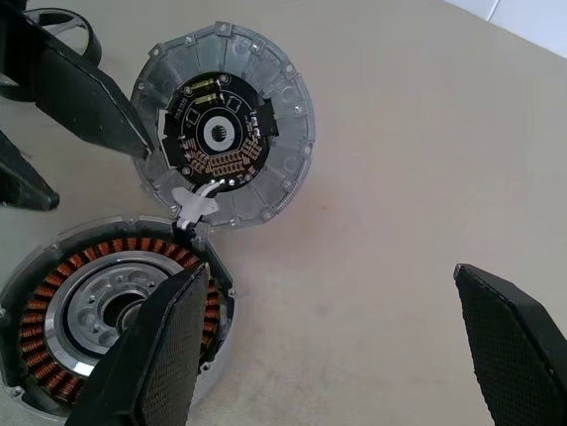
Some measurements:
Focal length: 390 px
[request] Give me the depth of the spot at pixel x=43, y=365. I need it in cm. A rough figure will do. Reply in plain English.
[reply] It's about 13 cm away.
[request] Say the depth of the housing near x=98, y=310. I need it in cm. A rough figure will do. Reply in plain English.
[reply] I'd say 15 cm.
[request] quick check: the round rotor near x=221, y=126 or the spot at pixel x=491, y=320 closer to cam? Reply in plain English.
[reply] The spot at pixel x=491, y=320 is closer to the camera.
[request] Looking at this photo, would you say the spot at pixel x=110, y=367 is nearer to the camera than the spot at pixel x=286, y=406? Return a boolean.
[reply] true
[request] Checking: how far is the spot at pixel x=43, y=365 from the spot at pixel x=239, y=188 (cm)? A rough figure will do. Reply in plain English.
[reply] approx 10 cm
